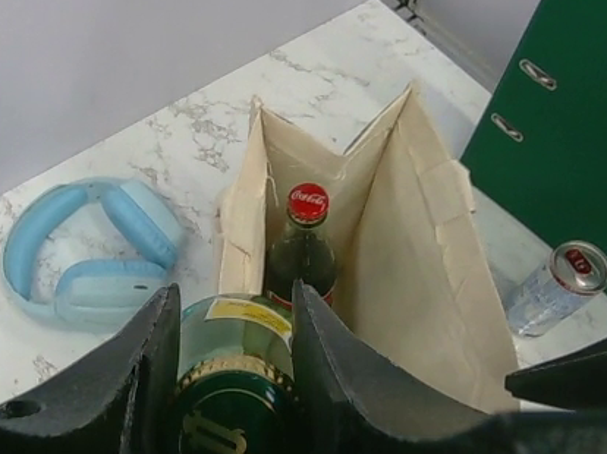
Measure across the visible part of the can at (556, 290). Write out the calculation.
True size ≈ 5.4 cm
Edge pixels: (539, 267), (574, 313)
Apparent size = √((574 - 539)² + (313 - 267)²) = 58 px
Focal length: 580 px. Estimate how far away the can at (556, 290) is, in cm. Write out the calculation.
Depth = focal length × true size / apparent size = 580 × 5.4 / 58 = 54.0 cm
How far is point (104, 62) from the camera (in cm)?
66.6
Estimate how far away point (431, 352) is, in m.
0.386
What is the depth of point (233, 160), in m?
0.742
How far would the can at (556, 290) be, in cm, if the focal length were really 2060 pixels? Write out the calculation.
Depth = focal length × true size / apparent size = 2060 × 5.4 / 58 = 191.8 cm
